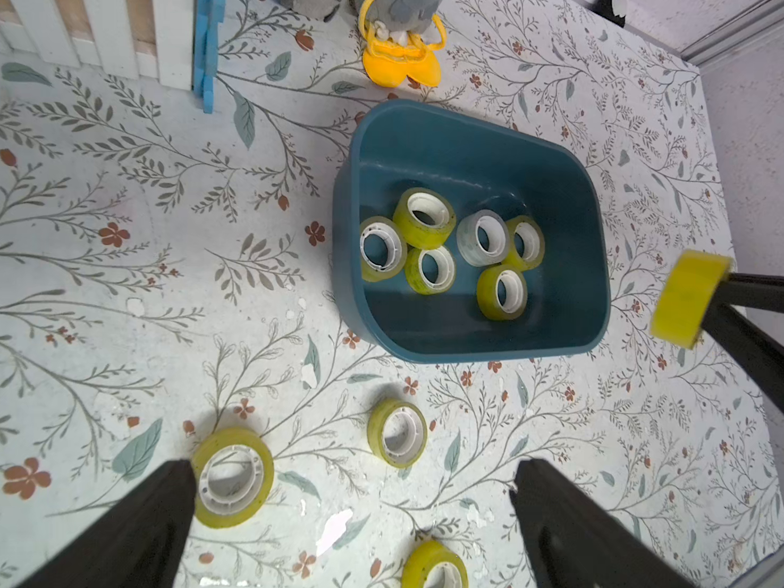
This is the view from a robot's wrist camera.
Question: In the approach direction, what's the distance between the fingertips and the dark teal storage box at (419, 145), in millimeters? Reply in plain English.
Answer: The forward offset of the dark teal storage box at (419, 145) from the gripper's fingertips along the gripper's axis is 246 millimeters.

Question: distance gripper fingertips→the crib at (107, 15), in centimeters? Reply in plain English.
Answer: The distance separating the crib at (107, 15) from the fingertips is 24.6 centimeters.

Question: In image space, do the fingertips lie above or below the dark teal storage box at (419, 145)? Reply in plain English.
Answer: The fingertips appear below the dark teal storage box at (419, 145) in the picture.

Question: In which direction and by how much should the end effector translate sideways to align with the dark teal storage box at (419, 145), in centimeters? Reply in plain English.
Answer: To line the gripper up with the dark teal storage box at (419, 145), it needs to move 4.5 centimeters to the right.

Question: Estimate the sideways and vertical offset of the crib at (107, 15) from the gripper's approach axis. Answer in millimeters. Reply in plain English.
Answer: Aligning the claw with the crib at (107, 15) in the end effector's frame takes 137 millimeters to the left and 119 millimeters up.

